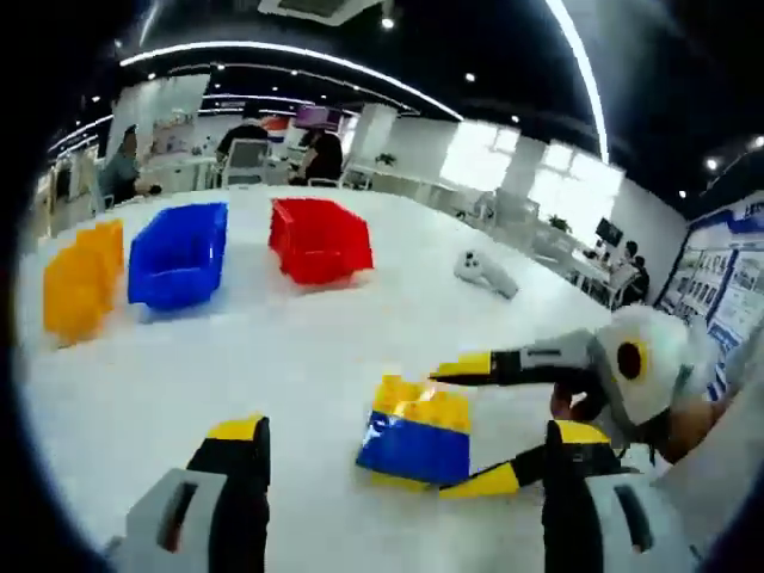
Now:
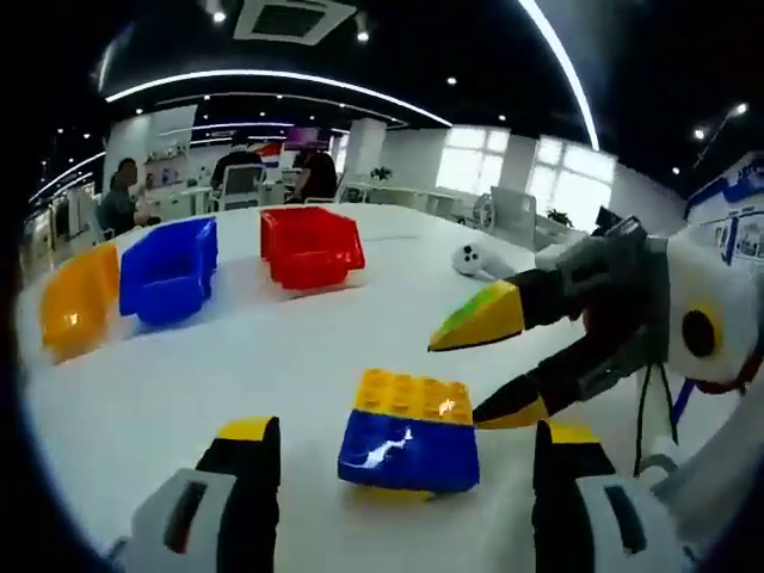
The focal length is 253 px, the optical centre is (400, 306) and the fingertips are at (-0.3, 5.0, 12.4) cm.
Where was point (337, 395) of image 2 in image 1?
[339, 402]
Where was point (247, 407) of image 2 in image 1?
[252, 408]
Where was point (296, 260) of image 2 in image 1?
[308, 258]
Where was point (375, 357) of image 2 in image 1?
[380, 361]
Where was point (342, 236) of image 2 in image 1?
[353, 236]
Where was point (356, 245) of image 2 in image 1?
[366, 246]
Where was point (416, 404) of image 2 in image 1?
[425, 412]
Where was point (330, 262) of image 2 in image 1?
[340, 261]
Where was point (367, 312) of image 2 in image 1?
[373, 314]
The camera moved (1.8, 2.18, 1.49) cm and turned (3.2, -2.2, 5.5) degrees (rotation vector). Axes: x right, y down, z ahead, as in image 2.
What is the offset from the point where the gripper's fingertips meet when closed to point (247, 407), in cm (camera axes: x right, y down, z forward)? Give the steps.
Match in image 1: (252, 408)
Lens distortion: too large to triangulate
Depth ≈ 14.0 cm
Right of the camera ≈ -10.4 cm
Down from the camera ≈ 6.9 cm
Offset = (right, down, depth) − fingertips = (-10.4, 6.9, 14.0) − (-0.3, 5.0, 12.4) = (-10.1, 1.9, 1.6) cm
Between the fingers? no
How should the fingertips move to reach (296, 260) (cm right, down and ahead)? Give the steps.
Match in image 1: (308, 258)
Lens distortion: small
Without the rotation = (308, 258) rotated by (-3.2, 2.2, -5.5) degrees = (316, 281)
Disparity in y = 281 − 260 = 21 px
Pixels from centre = 281 − 306 = -25 px
Depth = (focal length × move down − pixels from centre × move ahead) / disparity = (253 × 2.18 − (-25) × 1.49) / 21 = (551.54 − (-37.25)) / 21 = 588.79 / 21 = 28.0 cm
Right of the camera ≈ -12.3 cm
Down from the camera ≈ -5.5 cm
Offset = (right, down, depth) − fingertips = (-12.3, -5.5, 28.0) − (-0.3, 5.0, 12.4) = (-12.0, -10.5, 15.6) cm
Between the fingers? no
